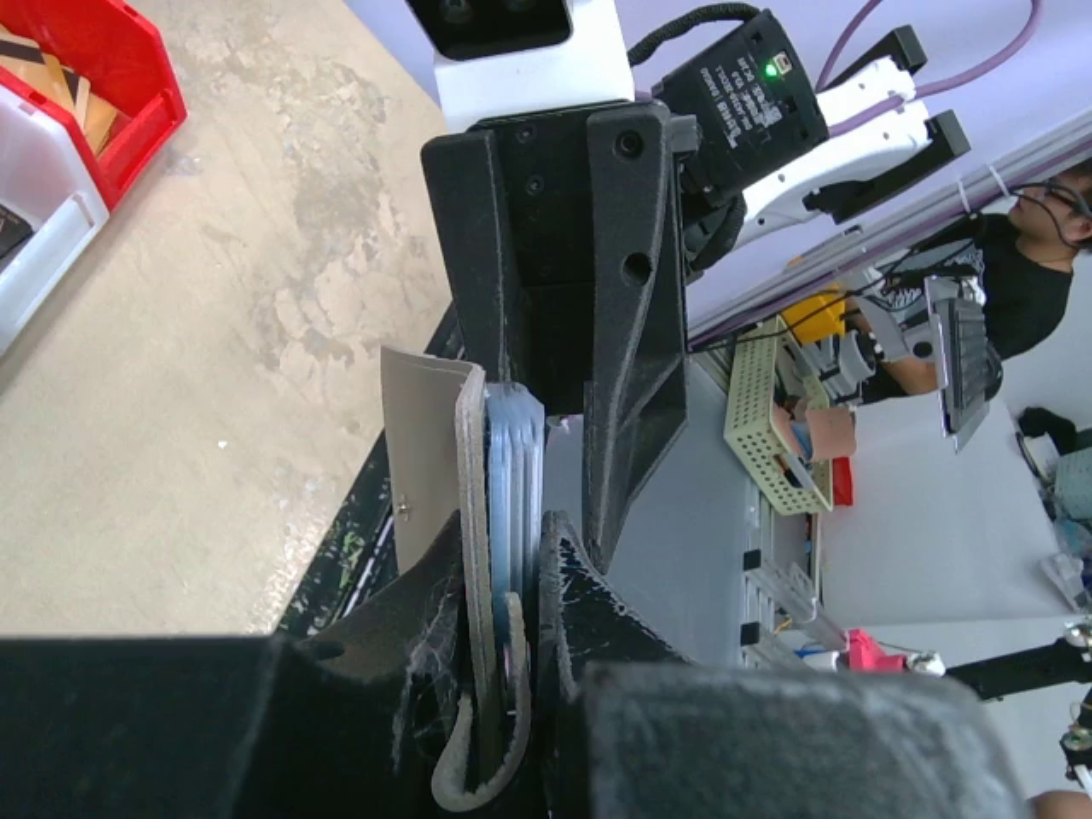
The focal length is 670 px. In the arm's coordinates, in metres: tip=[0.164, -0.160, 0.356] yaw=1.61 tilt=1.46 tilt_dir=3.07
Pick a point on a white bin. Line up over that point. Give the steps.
White bin: pixel (46, 186)
Spot straight below the gripper: (86, 713)
Offset right in the picture ≈ -0.127 m
Offset up in the picture ≈ 0.272 m
Picture right, in the arm's axes = (cos(yaw), sin(yaw)) = (cos(1.61), sin(1.61)) = (-0.039, 0.999)
Picture up, in the arm's axes = (-sin(yaw), cos(yaw)) = (-0.999, -0.039)
Move = offset right * picture right + offset up * picture up = -0.127 * (-0.039, 0.999) + 0.272 * (-0.999, -0.039) = (-0.267, -0.137) m
Target = tip + move = (0.164, -0.160) + (-0.267, -0.137) = (-0.103, -0.297) m
Length of the move = sqrt((-0.267)^2 + (-0.137)^2) = 0.300 m
Lined up already (within 0.02 m)? 0.300 >= 0.02, so no
